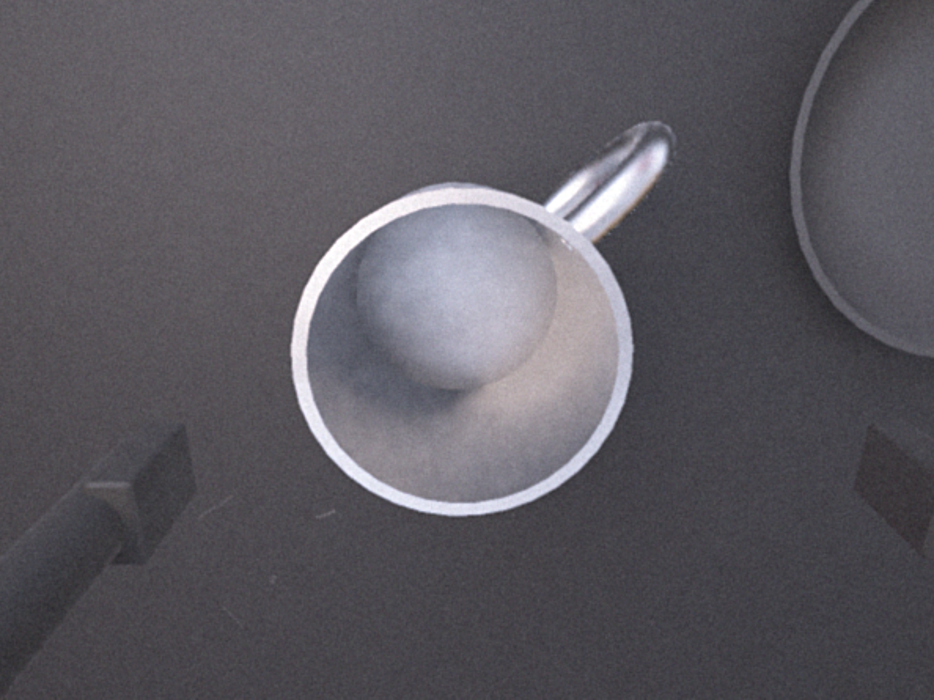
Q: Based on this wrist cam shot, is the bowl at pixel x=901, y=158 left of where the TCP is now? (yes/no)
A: No
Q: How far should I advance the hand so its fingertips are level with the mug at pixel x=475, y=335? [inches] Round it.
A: 4 inches
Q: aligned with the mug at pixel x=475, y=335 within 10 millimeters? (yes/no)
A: No
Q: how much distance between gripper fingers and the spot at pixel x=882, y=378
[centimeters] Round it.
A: 19 centimeters
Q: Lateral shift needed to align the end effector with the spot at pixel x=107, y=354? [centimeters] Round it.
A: Left: 13 centimeters
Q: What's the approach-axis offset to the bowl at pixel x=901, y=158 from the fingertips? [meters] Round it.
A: 0.12 meters
